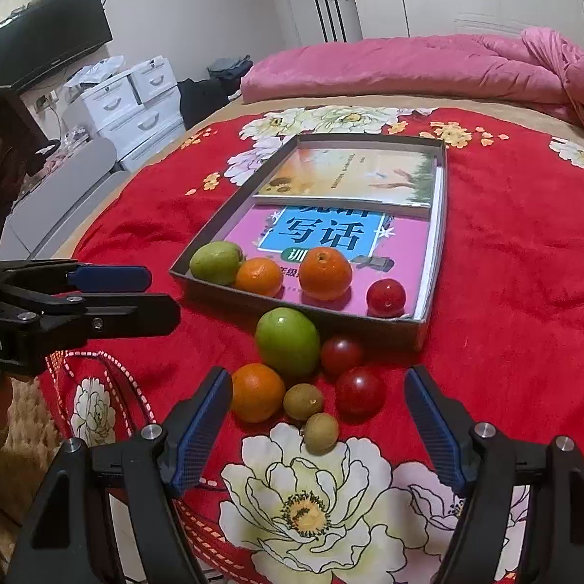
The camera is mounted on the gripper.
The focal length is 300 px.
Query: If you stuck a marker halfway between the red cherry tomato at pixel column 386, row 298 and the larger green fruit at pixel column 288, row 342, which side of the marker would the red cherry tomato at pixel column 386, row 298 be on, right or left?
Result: right
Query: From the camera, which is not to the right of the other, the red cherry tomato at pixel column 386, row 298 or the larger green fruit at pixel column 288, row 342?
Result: the larger green fruit
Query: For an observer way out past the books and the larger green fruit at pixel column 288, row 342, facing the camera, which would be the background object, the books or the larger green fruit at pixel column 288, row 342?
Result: the larger green fruit
